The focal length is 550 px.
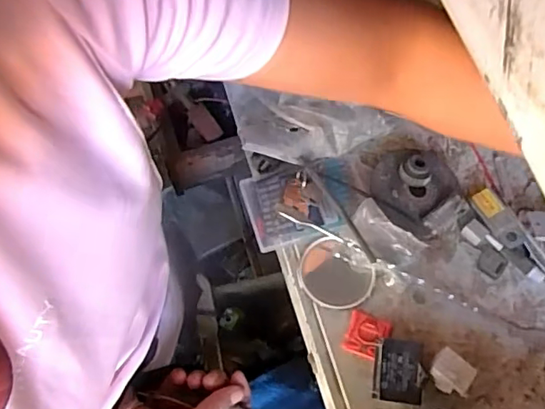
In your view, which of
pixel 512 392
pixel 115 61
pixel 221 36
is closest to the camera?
pixel 115 61

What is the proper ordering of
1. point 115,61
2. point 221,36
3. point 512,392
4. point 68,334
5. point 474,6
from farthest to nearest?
1. point 512,392
2. point 68,334
3. point 221,36
4. point 115,61
5. point 474,6

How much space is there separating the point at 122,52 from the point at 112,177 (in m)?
0.068

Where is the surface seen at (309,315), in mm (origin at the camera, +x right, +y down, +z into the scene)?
(31, 93, 455)

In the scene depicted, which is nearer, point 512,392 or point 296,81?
point 296,81

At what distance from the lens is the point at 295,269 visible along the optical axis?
468 mm

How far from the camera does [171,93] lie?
0.890 meters

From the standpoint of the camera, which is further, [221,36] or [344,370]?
[344,370]

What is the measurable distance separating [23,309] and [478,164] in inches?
16.16

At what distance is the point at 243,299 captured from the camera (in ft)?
2.581

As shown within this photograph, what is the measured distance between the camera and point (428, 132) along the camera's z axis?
20.66 inches

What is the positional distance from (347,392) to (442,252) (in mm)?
148

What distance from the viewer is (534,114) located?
3.56 inches

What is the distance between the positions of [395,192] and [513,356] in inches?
6.54

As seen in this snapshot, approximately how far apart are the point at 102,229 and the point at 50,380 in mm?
89

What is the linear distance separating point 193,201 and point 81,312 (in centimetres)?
104.7

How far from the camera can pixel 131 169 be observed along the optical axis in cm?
29.2

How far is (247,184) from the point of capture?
1.629 ft

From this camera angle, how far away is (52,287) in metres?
0.284

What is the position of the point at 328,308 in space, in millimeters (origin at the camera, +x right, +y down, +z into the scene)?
(46, 86, 454)

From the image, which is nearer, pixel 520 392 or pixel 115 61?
pixel 115 61

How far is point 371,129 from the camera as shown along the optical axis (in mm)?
496

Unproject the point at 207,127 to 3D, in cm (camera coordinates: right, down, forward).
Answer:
(-10.4, -12.3, 88.1)
